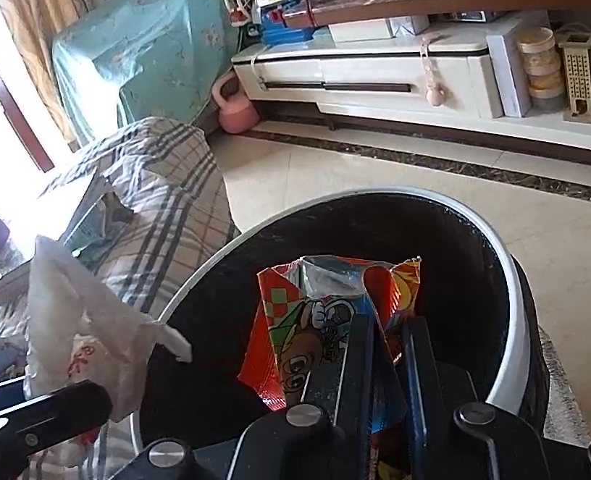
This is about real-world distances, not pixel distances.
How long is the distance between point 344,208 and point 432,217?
0.060 metres

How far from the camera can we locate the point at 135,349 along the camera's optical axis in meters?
0.163

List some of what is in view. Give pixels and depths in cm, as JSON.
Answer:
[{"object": "white paper", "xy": [82, 331], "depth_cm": 16.2}, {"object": "orange Ovaltine snack wrapper", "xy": [315, 316], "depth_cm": 12.4}]

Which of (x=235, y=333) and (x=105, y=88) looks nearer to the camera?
(x=235, y=333)

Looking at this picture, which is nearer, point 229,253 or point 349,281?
point 349,281

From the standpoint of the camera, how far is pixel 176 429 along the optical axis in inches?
8.87

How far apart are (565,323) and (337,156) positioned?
918 millimetres

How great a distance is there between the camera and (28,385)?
159 millimetres

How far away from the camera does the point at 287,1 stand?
1.410 metres

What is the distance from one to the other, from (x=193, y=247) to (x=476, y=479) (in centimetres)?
36.5

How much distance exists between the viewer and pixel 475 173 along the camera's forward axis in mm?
1040

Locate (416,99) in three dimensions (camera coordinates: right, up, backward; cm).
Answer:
(31.8, 37.8, -112.4)

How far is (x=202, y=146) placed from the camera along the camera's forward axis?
737 millimetres

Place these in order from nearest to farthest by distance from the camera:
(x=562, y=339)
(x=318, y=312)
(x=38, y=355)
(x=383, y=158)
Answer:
1. (x=318, y=312)
2. (x=38, y=355)
3. (x=562, y=339)
4. (x=383, y=158)

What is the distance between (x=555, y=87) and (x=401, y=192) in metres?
0.869

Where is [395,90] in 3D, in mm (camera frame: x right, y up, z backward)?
(265, 411, -1153)

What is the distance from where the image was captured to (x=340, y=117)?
1.470m

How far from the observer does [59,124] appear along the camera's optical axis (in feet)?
7.537
